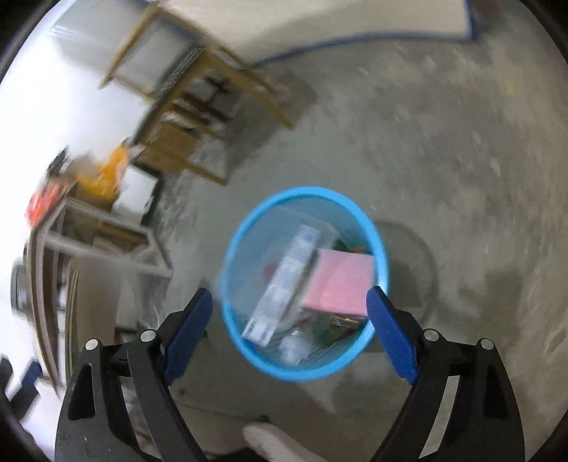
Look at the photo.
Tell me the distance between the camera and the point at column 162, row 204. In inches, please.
49.5 inches

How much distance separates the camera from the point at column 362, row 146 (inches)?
19.7 inches

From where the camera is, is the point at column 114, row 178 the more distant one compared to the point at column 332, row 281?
yes

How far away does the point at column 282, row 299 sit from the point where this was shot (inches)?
11.1 inches

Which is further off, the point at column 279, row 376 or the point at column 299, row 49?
the point at column 299, row 49

